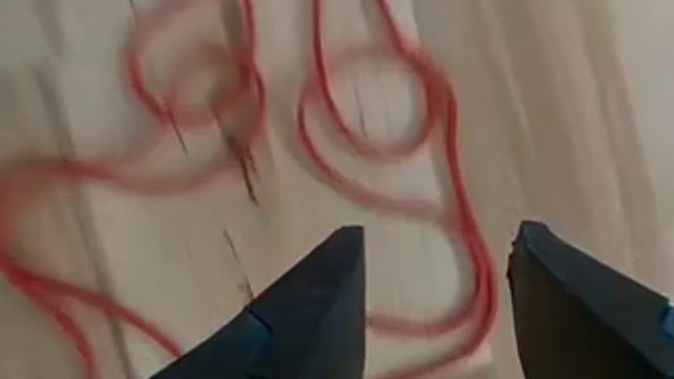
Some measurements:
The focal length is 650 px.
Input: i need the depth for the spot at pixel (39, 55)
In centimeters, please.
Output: 16.6 centimeters
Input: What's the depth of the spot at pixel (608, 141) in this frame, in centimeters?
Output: 17.1 centimeters
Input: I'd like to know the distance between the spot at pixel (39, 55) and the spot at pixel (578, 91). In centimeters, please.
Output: 14.0 centimeters
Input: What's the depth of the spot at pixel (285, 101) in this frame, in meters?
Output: 0.168 meters
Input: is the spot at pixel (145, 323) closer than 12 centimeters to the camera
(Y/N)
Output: N
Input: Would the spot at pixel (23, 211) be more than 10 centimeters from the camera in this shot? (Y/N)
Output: Y
